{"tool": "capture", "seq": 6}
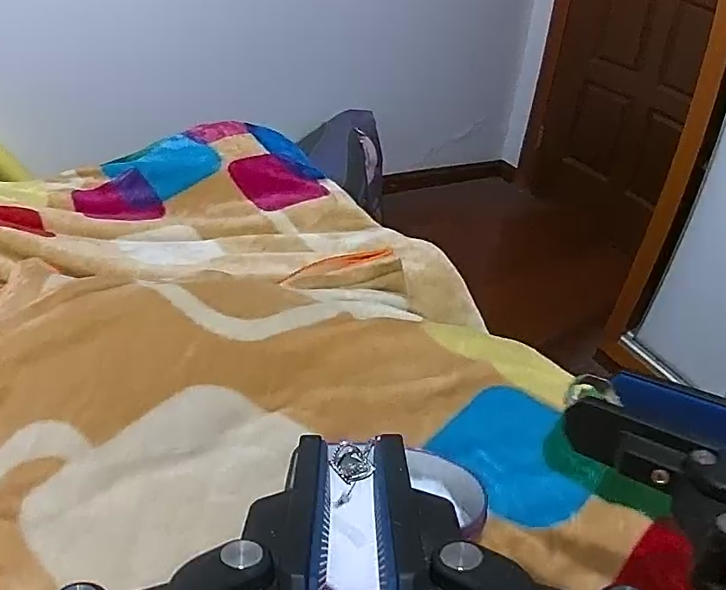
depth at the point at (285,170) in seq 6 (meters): 0.72
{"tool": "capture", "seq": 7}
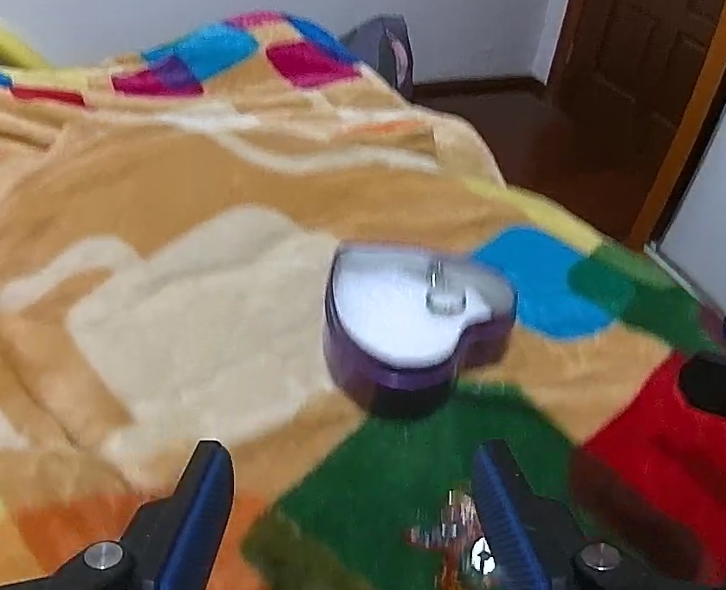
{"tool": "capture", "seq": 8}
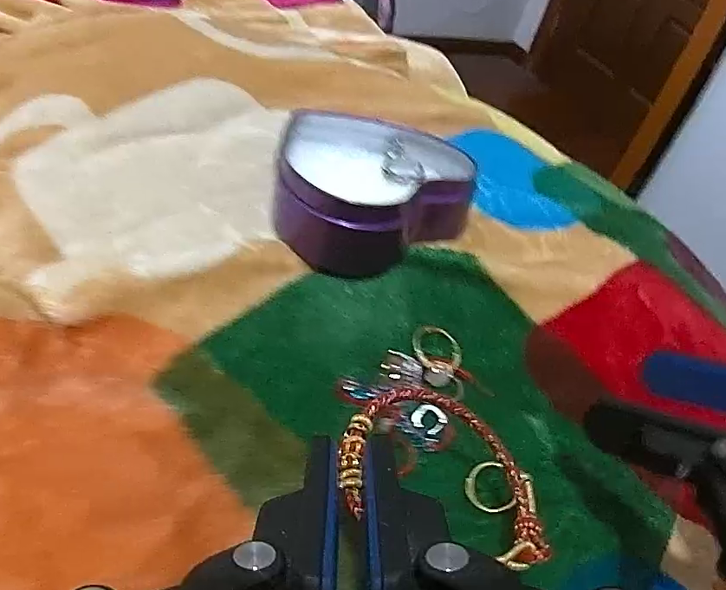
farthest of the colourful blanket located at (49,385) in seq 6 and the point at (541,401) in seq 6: point at (541,401) in seq 6
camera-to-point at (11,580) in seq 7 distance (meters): 0.13
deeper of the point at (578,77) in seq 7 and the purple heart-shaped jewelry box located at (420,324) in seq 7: point at (578,77) in seq 7
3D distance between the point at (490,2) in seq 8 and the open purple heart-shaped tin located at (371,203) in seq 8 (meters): 2.07
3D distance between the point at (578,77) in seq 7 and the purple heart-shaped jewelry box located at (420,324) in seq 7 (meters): 2.08
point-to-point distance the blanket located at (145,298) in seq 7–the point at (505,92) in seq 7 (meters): 2.16
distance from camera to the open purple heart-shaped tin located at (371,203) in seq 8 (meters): 0.21
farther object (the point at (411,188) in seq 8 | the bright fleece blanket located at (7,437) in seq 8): point at (411,188) in seq 8
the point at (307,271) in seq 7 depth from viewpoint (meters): 0.32
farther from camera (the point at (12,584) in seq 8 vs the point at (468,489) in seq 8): point at (468,489) in seq 8
